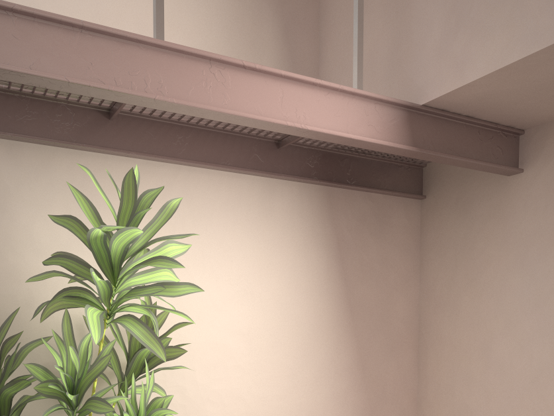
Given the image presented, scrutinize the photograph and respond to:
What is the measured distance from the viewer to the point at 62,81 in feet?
6.88

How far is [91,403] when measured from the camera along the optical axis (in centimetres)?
194

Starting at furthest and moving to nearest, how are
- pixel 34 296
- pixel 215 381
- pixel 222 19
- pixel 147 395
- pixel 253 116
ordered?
pixel 222 19, pixel 215 381, pixel 34 296, pixel 253 116, pixel 147 395

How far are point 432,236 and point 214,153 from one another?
1403mm

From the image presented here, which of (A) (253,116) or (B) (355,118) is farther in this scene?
(B) (355,118)

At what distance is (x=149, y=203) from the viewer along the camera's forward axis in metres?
2.12

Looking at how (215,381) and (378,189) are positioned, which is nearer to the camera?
(215,381)

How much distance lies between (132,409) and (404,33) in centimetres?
209

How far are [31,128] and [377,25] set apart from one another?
1699 mm

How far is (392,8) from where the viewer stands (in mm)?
3143

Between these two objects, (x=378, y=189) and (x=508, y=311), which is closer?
(x=508, y=311)

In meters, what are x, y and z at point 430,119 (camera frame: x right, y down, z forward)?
(0.70, -0.39, 2.92)

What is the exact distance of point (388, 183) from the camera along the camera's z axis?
365 centimetres

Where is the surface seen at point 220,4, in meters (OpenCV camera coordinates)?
(-0.29, -1.00, 3.42)

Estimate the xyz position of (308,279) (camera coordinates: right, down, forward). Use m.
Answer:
(0.17, 0.38, 3.29)

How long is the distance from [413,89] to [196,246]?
1236mm

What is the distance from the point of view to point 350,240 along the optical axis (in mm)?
3476

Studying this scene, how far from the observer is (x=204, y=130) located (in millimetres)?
3121

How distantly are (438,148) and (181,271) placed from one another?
1334mm

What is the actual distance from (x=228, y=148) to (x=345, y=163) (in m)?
0.71

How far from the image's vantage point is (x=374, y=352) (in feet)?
11.3

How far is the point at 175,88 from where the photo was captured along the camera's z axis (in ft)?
7.61

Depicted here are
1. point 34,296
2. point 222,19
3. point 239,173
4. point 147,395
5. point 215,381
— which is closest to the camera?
point 147,395
